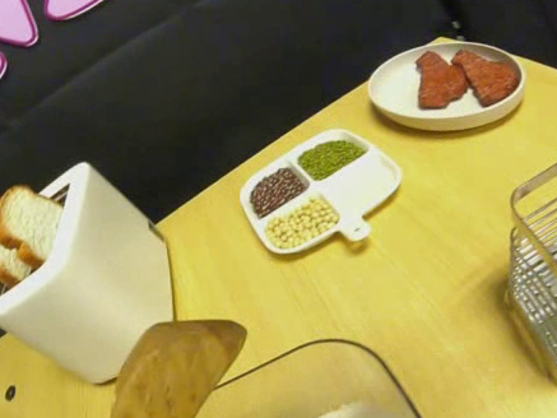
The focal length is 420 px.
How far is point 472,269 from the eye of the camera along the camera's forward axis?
1.018 ft

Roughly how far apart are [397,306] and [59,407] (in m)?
0.403

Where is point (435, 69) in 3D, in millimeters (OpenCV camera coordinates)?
(233, -219, 510)

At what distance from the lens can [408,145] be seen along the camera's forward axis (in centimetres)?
46.0

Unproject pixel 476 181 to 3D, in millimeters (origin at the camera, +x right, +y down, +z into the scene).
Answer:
(202, -38, 375)

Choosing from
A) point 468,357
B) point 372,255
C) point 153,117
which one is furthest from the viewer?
point 153,117

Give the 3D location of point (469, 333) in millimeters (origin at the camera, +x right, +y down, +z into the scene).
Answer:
(151, 92, 271)

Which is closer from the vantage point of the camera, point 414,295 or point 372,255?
point 414,295

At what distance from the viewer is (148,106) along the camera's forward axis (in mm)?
578

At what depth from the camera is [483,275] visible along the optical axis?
301 mm

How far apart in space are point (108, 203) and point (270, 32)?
0.420m

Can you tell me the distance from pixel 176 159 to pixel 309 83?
10.80 inches

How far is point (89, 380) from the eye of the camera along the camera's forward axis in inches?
14.71

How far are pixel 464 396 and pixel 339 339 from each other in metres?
0.120

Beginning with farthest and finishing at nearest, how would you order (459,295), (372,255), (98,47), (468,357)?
(98,47)
(372,255)
(459,295)
(468,357)

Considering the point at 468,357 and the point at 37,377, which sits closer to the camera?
the point at 468,357

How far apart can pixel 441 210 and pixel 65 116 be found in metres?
0.504

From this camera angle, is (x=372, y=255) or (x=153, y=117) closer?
(x=372, y=255)

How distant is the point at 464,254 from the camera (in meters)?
0.324

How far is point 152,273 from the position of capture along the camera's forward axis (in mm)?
410

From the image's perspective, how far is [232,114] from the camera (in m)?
0.642

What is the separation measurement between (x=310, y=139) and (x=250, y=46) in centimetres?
21.6

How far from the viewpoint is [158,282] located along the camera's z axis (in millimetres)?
409
